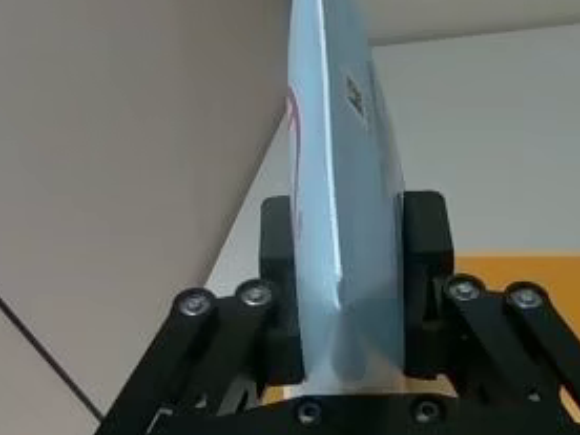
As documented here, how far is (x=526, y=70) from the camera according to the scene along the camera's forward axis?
668 mm

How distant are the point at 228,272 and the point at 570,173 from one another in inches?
9.65

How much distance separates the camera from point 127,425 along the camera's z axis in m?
0.133

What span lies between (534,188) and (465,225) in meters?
0.056

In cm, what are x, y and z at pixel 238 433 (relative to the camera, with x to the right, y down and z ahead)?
(-0.7, 3.0, 12.1)

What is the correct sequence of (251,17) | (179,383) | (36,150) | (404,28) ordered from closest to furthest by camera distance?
1. (179,383)
2. (36,150)
3. (251,17)
4. (404,28)

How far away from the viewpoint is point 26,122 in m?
0.424

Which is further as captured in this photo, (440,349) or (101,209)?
(101,209)

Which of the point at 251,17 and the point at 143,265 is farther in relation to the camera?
the point at 251,17

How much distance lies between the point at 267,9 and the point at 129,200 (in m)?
0.263

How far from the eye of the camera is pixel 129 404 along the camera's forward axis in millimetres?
137

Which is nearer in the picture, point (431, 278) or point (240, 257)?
point (431, 278)

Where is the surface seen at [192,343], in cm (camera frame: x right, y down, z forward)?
(-1.7, 2.2, 14.7)

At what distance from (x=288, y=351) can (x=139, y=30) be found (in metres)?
0.404

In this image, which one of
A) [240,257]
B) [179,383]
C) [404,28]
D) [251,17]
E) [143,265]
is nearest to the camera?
[179,383]

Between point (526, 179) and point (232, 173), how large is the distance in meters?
0.219

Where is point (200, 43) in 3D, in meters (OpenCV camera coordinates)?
(-0.064, -0.126, 0.591)

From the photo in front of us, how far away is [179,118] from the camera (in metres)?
0.563

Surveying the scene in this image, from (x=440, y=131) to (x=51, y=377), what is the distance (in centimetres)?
34.2

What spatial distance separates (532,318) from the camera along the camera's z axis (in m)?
0.148

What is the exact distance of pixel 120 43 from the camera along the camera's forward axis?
50.0cm

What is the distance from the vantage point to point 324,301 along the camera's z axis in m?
0.146

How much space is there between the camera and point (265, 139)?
0.690 metres
